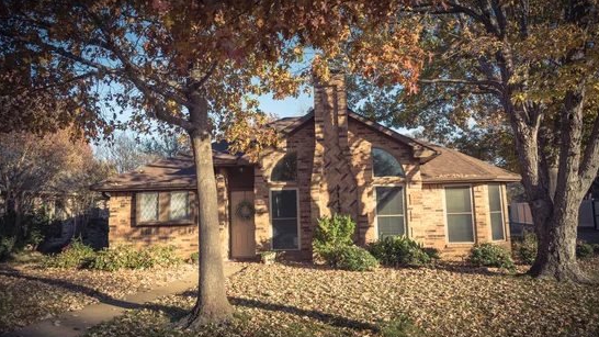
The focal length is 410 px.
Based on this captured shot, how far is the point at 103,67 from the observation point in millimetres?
6912

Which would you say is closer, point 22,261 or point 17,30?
point 17,30

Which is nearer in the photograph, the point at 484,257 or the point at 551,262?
the point at 551,262

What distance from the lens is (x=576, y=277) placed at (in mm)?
9510

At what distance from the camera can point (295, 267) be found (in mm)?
11953

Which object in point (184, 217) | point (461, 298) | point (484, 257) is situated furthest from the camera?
point (184, 217)

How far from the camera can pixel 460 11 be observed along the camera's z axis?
1065 cm

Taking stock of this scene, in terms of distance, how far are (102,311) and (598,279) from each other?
35.6ft

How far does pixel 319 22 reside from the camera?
543cm

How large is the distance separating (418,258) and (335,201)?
3.01 m

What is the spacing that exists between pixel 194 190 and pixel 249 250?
2.84 metres

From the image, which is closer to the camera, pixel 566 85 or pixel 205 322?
pixel 205 322

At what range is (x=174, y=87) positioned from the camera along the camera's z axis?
7.17m

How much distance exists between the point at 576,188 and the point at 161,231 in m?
12.1

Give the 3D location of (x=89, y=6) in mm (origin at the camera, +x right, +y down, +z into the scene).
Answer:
(-3436, -2655, 6625)

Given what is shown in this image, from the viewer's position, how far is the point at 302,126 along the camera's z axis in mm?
13908

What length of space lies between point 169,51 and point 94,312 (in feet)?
15.9

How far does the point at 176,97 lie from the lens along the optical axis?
6.94m

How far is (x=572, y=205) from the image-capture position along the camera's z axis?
9.72 m

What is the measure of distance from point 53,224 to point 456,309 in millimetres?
18506

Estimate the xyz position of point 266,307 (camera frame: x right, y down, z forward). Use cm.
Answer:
(-60, 247, 729)

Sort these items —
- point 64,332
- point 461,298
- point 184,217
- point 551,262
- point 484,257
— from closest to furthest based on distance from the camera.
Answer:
1. point 64,332
2. point 461,298
3. point 551,262
4. point 484,257
5. point 184,217

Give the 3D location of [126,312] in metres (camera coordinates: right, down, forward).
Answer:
(-3.09, 2.57, 7.29)
